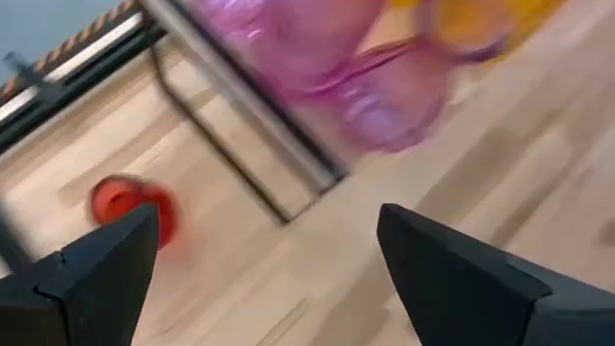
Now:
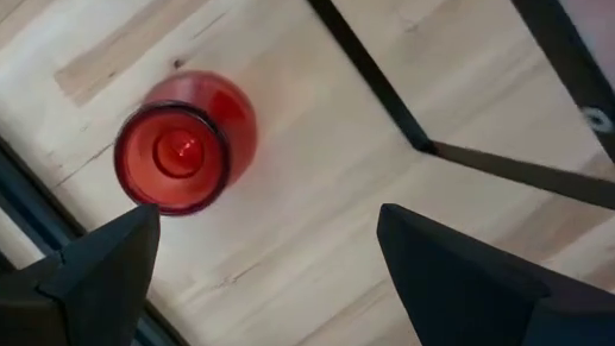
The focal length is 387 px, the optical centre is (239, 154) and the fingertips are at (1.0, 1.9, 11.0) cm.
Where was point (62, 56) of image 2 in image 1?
[63, 179]
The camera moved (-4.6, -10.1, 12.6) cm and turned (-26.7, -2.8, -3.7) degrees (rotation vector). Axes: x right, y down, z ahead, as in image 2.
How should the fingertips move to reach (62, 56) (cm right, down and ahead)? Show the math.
Same point in image 1: (63, 179)
Lens distortion: small
Corrected for the turn = (63, 179) rotated by (26.7, 2.8, 3.7) degrees = (76, -21)
Disparity in y = -21 - 56 = -77 px
Pixels from centre = -21 - 154 = -175 px
Depth = (focal length * move down - pixels from centre * move ahead) / disparity = (387 * (-10.1) - (-175) * 12.6) / (-77) = (-3908.7 - (-2205)) / (-77) = -1703.7 / (-77) = 22.1 cm
Right of the camera = (x - centre x) * depth / focal length = (62 - 239) * 22.1 / 387 = -10.1 cm
Down from the camera = (y - centre y) * depth / focal length = (56 - 154) * 22.1 / 387 = -5.6 cm
Offset = (right, down, depth) - fingertips = (-10.1, -5.6, 22.1) - (1.0, 1.9, 11.0) = (-11.1, -7.5, 11.1) cm
Between the fingers? no
